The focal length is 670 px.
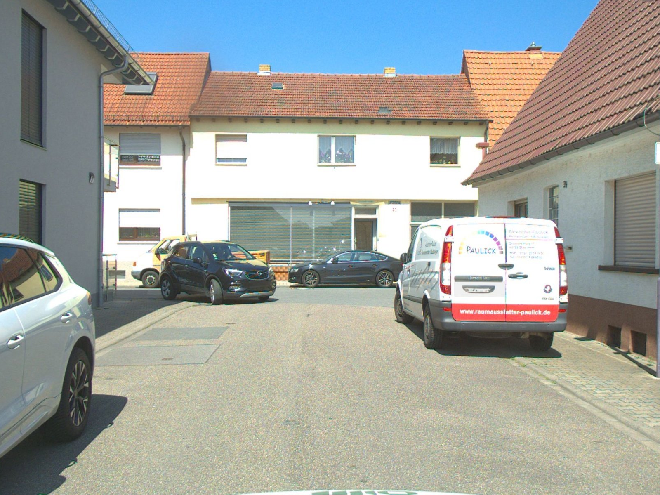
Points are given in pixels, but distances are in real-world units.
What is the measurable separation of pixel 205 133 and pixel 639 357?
849 inches

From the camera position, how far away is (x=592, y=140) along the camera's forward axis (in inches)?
405

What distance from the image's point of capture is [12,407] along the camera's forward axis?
398cm

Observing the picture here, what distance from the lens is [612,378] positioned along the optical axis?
7849 mm

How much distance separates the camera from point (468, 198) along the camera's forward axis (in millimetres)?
28041

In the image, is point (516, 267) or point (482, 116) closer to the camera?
point (516, 267)

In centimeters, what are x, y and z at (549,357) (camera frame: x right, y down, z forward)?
(306, 147, 931)

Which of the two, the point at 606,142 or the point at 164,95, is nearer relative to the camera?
the point at 606,142

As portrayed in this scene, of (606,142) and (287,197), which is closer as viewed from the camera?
(606,142)

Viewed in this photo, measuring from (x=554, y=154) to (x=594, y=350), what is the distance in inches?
144

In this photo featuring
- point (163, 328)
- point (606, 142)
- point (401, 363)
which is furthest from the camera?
point (163, 328)

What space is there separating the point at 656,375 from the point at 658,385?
68cm

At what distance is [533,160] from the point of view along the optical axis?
12.9m

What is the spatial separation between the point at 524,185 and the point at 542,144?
58.1 inches

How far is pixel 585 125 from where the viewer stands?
11.3 meters

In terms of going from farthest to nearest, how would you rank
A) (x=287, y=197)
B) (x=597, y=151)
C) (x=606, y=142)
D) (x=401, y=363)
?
1. (x=287, y=197)
2. (x=597, y=151)
3. (x=606, y=142)
4. (x=401, y=363)

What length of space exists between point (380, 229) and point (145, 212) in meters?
9.87

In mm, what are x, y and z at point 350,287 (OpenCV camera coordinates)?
(728, 1399, 24252)

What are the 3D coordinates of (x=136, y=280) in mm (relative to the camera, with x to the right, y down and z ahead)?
(-8040, 1291, 27690)

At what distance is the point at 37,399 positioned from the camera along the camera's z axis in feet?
14.2

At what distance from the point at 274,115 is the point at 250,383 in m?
21.5

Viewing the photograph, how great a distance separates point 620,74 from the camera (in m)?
11.4

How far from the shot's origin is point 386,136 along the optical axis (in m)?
27.9
